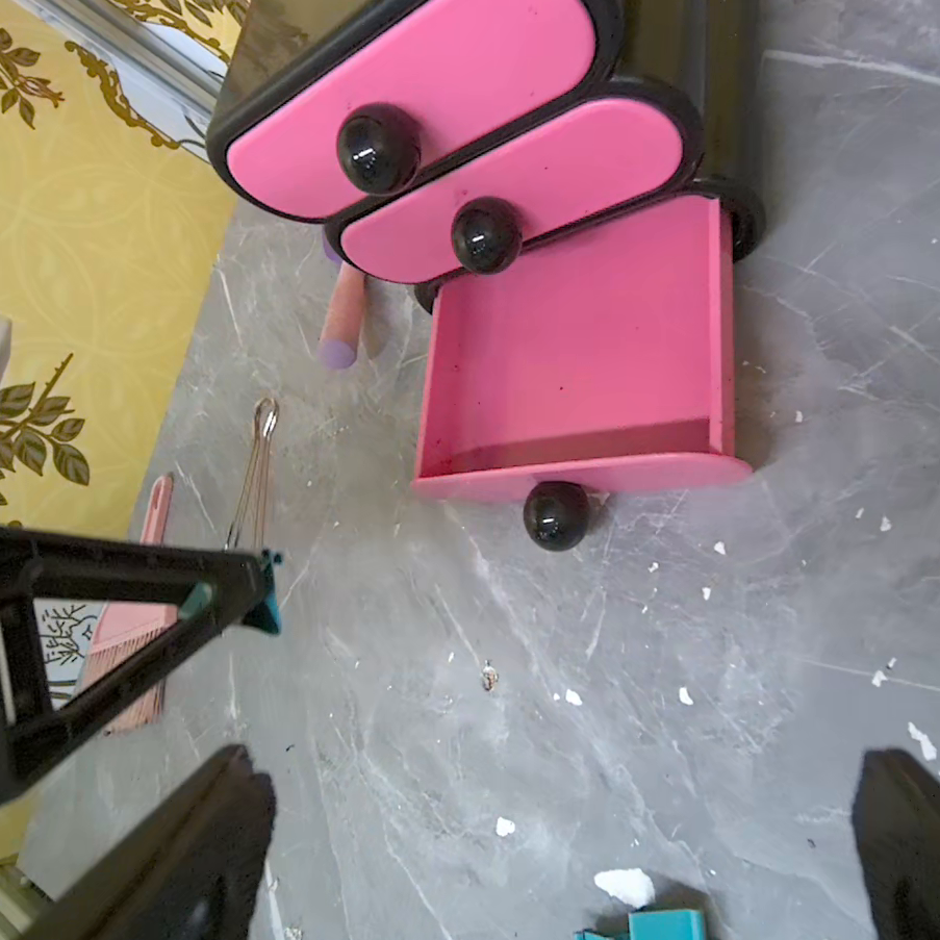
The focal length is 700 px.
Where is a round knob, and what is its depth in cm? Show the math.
Pixel: (377, 135)
Edges: (339, 155), (419, 143)
Span in pixels = √((419 − 339)² + (155 − 143)²) = 81 px
Actual span ≈ 2.9 cm
Distance from the camera = focal length × actual span / span in pixels = 700 × 2.9 / 81 = 25.1 cm
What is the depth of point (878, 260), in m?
0.294
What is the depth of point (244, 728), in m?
0.445
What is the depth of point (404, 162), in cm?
26.0
